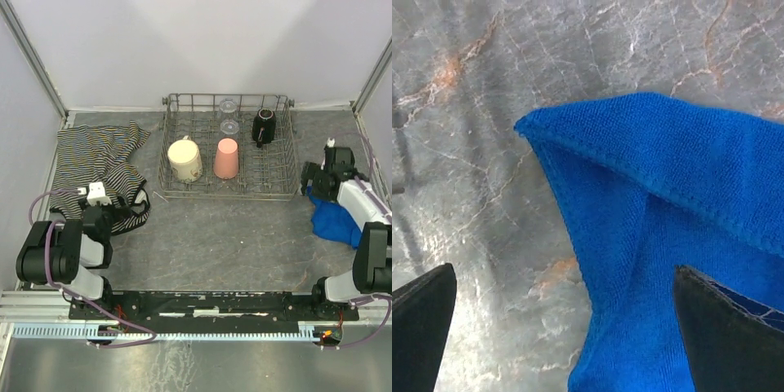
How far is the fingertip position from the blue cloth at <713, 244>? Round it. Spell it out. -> seven centimetres
